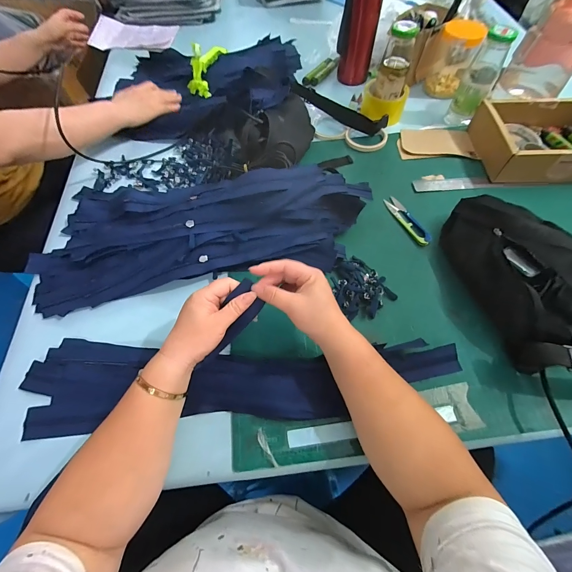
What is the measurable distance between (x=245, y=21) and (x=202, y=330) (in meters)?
1.079

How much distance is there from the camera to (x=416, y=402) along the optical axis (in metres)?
0.311

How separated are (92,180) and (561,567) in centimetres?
145.2

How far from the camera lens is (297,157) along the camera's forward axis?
55.7cm

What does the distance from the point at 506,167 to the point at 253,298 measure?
0.522m

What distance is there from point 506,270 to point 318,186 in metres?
0.299

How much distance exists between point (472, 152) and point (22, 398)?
0.883 meters

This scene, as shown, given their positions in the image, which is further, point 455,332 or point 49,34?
point 49,34

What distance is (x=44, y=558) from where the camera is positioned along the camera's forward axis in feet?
0.797

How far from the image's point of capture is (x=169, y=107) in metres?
0.629

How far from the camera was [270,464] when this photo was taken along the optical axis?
1.137 feet

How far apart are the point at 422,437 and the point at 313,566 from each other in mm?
150

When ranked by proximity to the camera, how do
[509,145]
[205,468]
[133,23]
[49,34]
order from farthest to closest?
[133,23] → [49,34] → [509,145] → [205,468]

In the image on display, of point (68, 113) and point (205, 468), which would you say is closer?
point (205, 468)

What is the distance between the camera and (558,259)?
1.260 feet

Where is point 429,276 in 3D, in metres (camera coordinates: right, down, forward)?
(0.234, -0.015, 0.470)

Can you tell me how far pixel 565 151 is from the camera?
500 mm

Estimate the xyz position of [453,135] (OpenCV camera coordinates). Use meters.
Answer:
(0.362, -0.326, 0.622)

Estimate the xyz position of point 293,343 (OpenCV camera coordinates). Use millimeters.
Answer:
(11, 83, 412)

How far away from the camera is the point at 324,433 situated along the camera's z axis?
1.186ft

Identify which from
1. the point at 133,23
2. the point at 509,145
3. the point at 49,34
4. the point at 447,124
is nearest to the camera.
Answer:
the point at 509,145

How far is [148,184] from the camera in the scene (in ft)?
1.905

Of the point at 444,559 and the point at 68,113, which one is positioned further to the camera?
the point at 68,113
